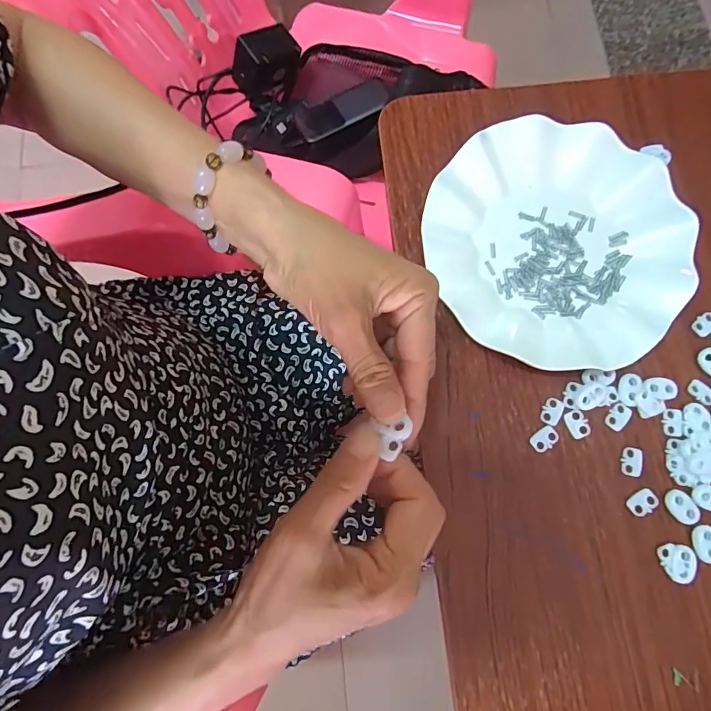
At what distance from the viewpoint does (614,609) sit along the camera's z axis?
280 mm

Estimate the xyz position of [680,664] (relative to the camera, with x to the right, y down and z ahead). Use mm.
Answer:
(200, 190, 272)

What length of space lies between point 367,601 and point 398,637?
65.7 centimetres

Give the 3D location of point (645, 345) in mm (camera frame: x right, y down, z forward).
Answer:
(192, -7, 295)

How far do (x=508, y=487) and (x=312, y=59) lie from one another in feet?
2.15

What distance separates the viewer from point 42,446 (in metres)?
0.18

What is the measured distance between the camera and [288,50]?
60.4 cm

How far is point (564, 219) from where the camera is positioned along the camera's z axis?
33.8 centimetres

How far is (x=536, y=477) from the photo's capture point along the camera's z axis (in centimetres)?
30.0

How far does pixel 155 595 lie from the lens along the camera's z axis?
0.30 metres

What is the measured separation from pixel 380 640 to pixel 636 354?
2.225ft

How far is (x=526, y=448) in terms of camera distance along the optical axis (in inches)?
12.03

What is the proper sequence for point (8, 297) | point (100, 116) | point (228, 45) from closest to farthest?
point (8, 297) → point (100, 116) → point (228, 45)

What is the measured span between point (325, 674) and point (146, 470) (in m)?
0.66

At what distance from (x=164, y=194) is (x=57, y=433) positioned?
14.8 centimetres

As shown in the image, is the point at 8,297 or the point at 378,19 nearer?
the point at 8,297

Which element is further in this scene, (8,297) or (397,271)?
(397,271)

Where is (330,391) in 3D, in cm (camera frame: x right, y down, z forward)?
(-2.4, 3.6, 44.7)

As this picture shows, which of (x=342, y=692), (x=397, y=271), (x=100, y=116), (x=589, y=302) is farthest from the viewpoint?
(x=342, y=692)

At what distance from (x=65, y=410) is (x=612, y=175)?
1.253ft

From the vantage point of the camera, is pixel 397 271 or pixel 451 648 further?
pixel 451 648

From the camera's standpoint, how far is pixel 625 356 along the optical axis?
0.962ft

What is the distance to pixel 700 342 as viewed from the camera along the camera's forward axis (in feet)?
1.05
